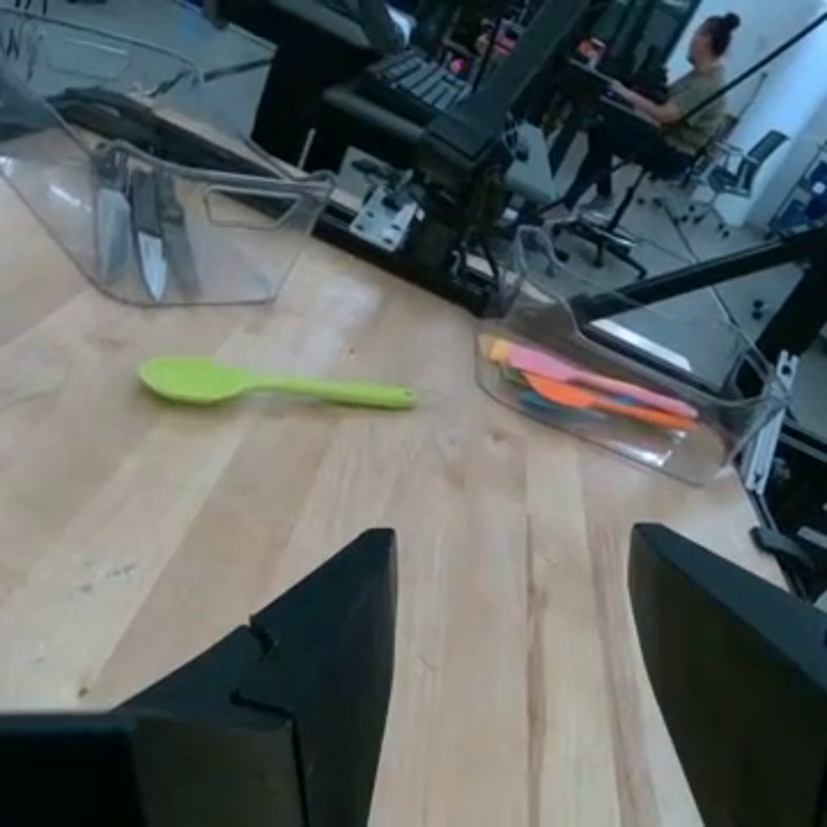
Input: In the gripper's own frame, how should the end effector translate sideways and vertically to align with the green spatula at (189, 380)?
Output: 0.161 m left; 0.074 m down
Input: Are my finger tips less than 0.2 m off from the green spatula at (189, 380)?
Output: no
